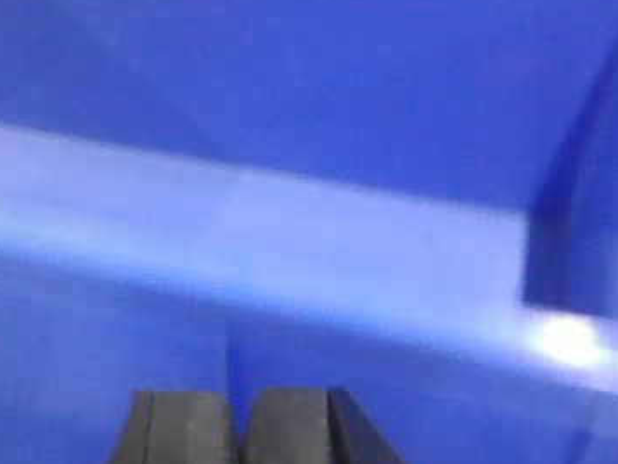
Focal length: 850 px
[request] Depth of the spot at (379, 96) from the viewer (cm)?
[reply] Somewhere near 54.7 cm.
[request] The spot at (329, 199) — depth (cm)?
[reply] Around 57.5 cm.
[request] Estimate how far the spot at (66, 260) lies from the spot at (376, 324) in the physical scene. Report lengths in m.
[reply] Around 0.088 m, point to point.
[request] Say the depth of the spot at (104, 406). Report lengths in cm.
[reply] The spot at (104, 406) sits about 28.5 cm away.
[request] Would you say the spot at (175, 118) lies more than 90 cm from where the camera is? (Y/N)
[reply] N
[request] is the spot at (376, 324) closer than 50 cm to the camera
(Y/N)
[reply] Y
